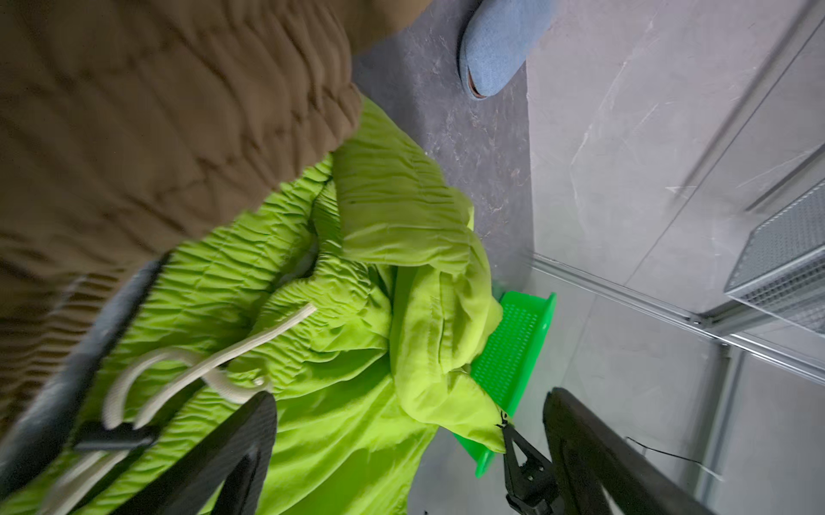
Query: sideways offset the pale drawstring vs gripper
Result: From here, 11.4 centimetres left.
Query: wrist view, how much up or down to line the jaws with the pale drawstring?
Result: Estimate: 2.6 centimetres down.
